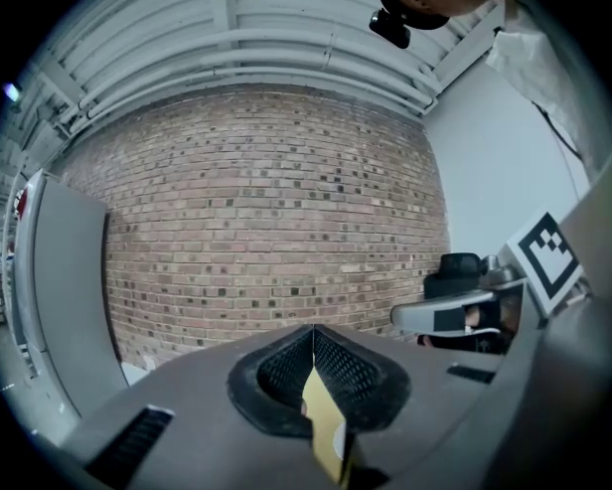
Input: Is the point at (x=282, y=160) more distant from the camera than 2m?
(A) Yes
(B) No
Output: (B)
Input: Say the depth of the point at (x=394, y=348).
(A) 0.009m
(B) 0.016m
(C) 0.031m
(D) 0.059m
Output: (D)
Input: I wonder if the point at (x=434, y=152) is further away from the camera than the point at (x=314, y=287).
(A) No
(B) Yes
Output: (B)
Input: Which is nearest the camera out of the point at (x=441, y=248) and the point at (x=229, y=134)?
(A) the point at (x=441, y=248)
(B) the point at (x=229, y=134)
Output: (B)
Input: Guess how far the point at (x=204, y=166) is from the lens.
(A) 0.455m
(B) 0.754m
(C) 0.166m
(D) 0.274m
Output: (B)
